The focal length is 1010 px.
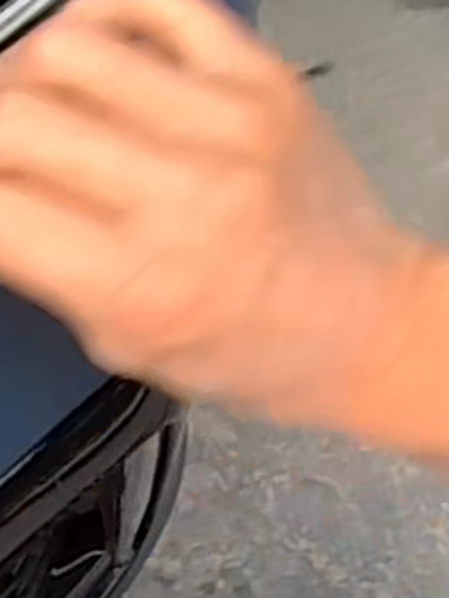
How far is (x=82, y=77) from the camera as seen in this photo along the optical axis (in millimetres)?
220

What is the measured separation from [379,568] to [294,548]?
0.242ft

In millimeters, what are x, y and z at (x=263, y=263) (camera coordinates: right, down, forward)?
(9, -8, 224)

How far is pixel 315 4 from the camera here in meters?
1.36

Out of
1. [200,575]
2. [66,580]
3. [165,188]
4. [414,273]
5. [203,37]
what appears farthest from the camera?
[200,575]

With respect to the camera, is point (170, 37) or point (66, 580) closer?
point (170, 37)

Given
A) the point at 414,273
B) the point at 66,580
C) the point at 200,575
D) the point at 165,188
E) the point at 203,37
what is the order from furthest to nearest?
the point at 200,575 > the point at 66,580 > the point at 414,273 > the point at 203,37 > the point at 165,188

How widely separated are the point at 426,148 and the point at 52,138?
0.99m

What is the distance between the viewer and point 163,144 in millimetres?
217

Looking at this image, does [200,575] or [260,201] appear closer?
[260,201]

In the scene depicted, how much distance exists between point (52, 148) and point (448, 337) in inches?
4.37

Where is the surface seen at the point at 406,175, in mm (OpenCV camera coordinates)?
(203, -140, 1152)

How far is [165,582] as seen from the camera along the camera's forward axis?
2.756ft

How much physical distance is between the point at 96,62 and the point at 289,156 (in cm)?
4.8

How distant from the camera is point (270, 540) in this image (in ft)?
2.88

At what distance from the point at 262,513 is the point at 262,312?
0.70 meters

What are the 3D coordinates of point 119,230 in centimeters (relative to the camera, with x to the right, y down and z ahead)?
(-2.3, -1.5, 21.7)

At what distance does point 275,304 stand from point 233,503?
691mm

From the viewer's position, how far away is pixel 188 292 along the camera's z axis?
0.21 m

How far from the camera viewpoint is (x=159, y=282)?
21.5cm

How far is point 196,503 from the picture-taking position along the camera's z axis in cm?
88.9

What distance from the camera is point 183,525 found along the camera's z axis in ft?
2.87

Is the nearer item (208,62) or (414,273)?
(208,62)
